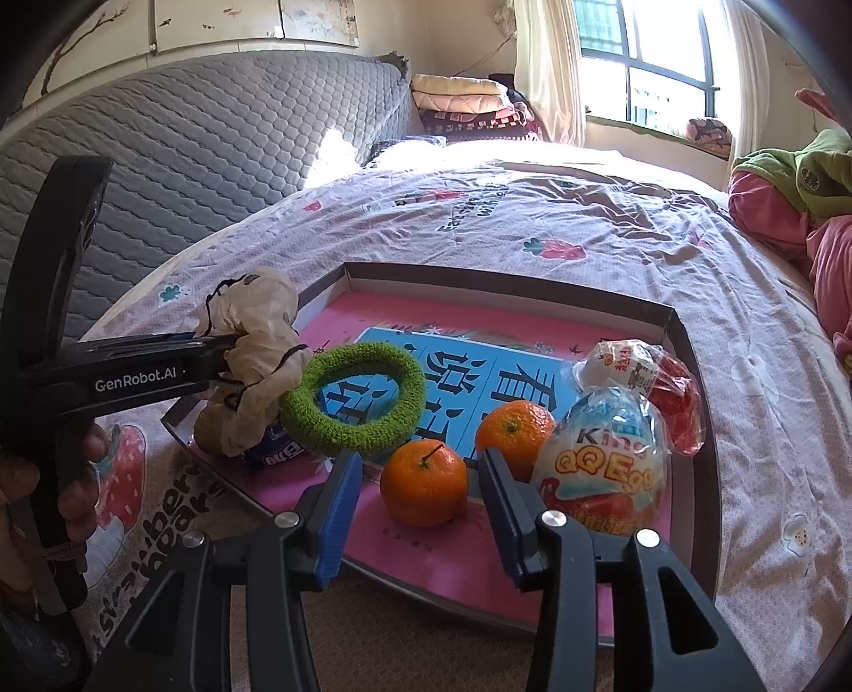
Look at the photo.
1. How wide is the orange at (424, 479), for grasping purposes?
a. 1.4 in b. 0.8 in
a
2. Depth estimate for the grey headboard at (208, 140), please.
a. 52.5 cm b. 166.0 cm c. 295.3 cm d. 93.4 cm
a
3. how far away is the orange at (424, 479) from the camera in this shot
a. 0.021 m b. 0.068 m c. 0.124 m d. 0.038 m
c
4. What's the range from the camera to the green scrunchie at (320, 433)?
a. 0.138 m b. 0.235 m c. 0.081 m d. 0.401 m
a
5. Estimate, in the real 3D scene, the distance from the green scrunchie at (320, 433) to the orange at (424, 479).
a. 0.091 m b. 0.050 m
b
